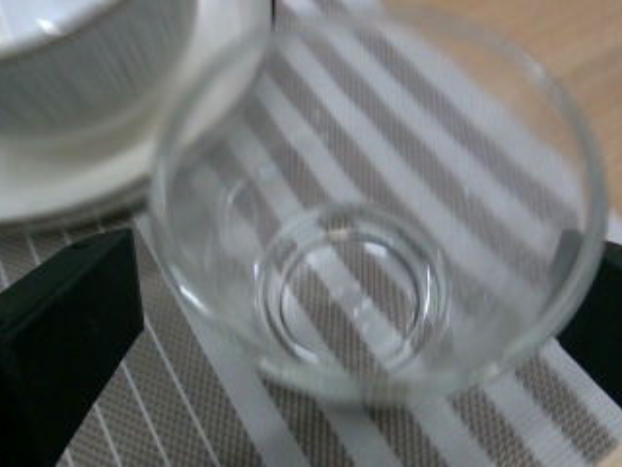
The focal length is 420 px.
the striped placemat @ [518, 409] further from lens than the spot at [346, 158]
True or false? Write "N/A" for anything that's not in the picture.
false

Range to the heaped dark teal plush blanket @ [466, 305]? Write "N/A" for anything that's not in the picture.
N/A

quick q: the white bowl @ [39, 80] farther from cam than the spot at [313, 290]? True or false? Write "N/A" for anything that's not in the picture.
false

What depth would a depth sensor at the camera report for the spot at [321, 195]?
about 0.165 meters

